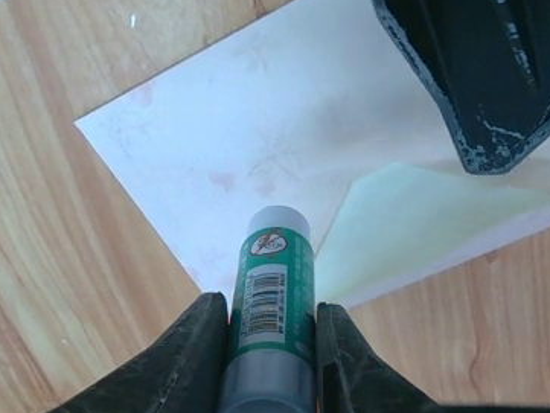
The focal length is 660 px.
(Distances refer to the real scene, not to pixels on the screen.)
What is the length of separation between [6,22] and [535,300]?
0.694 ft

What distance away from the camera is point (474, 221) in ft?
0.77

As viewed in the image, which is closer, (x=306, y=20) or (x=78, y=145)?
(x=306, y=20)

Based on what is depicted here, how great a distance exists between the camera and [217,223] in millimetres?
240

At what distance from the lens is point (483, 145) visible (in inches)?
6.82

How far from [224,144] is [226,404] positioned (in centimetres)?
12.3

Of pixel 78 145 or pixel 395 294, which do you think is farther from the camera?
pixel 395 294

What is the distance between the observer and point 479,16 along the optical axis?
5.57 inches

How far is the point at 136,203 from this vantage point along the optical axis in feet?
0.78

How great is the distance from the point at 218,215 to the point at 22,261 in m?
0.08

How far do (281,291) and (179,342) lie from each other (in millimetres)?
32

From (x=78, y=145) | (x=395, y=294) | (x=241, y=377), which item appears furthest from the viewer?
(x=395, y=294)

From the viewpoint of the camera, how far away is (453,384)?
272mm

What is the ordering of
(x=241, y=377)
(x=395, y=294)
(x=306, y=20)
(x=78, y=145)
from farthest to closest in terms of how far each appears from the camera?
(x=395, y=294)
(x=78, y=145)
(x=306, y=20)
(x=241, y=377)

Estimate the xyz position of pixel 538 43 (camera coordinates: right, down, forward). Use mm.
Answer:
(58, -36, 143)

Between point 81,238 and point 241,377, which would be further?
point 81,238

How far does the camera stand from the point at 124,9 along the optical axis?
20.6cm

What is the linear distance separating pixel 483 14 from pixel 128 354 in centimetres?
20.0

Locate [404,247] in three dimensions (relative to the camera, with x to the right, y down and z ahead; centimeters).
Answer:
(4.8, 1.5, 24.0)

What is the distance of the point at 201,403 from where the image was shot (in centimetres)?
10.9

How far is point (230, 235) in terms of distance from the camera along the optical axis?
0.24 metres

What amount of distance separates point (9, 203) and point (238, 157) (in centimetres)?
8.7

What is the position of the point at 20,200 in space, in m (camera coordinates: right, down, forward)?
(-0.092, -0.002, 0.241)
